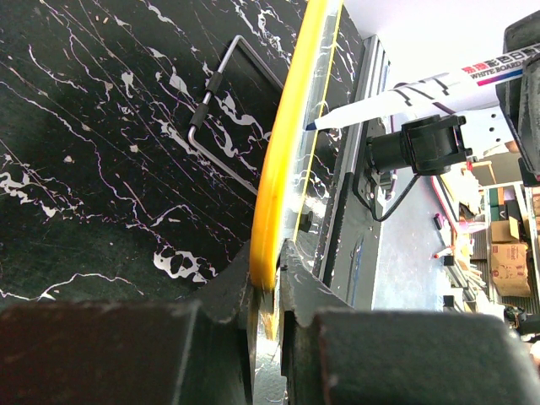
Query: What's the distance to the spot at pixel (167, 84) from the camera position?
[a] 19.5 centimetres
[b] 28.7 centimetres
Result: [b]
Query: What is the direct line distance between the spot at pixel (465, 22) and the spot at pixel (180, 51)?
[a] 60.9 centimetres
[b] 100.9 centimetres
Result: [a]
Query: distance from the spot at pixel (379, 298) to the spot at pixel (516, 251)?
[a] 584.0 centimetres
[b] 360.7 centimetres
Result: [b]
